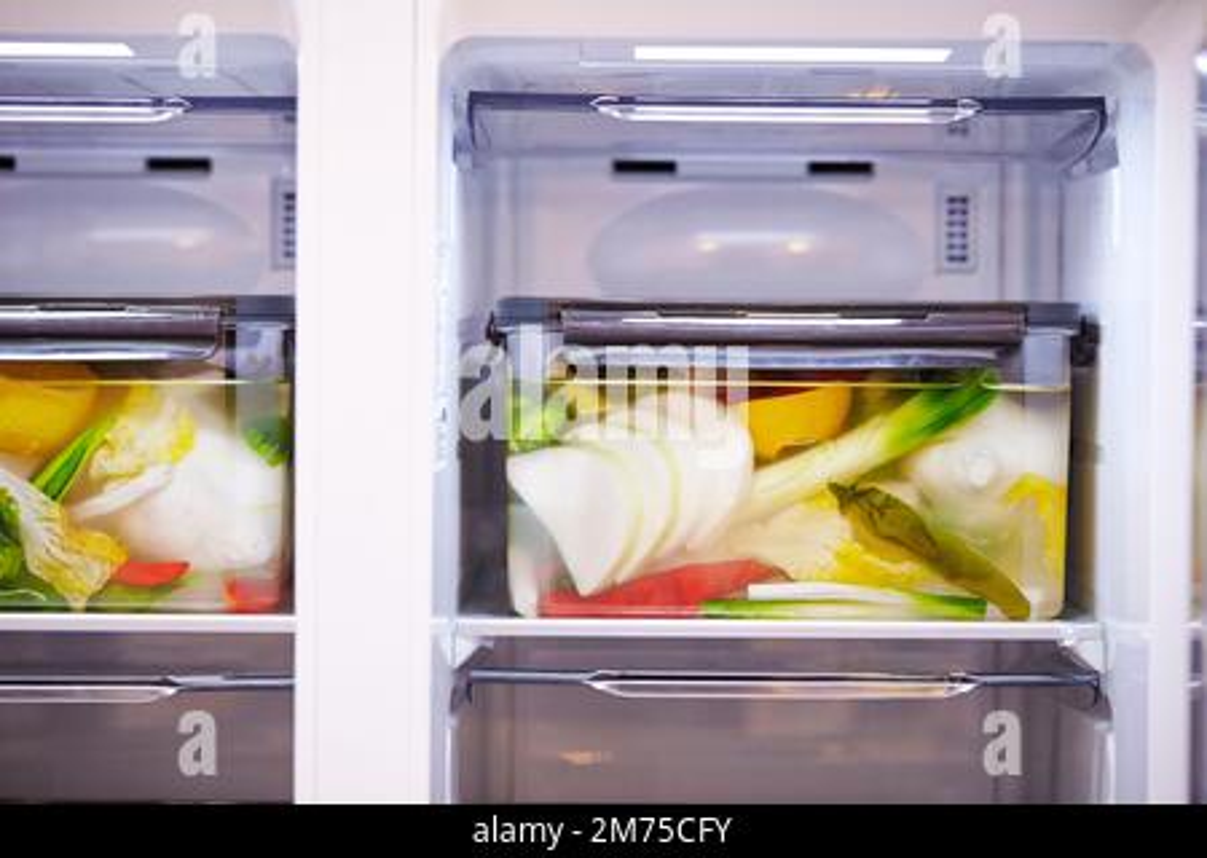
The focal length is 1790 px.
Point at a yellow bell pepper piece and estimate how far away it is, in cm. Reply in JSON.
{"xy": [795, 419], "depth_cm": 97.7}
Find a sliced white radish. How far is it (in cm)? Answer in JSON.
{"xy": [642, 483], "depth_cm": 97.2}
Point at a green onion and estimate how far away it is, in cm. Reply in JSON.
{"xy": [865, 446], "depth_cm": 97.2}
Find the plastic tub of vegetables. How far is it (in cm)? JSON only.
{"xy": [787, 459], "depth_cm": 97.9}
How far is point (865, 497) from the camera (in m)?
0.972
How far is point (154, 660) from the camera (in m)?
1.111
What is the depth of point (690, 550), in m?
0.981
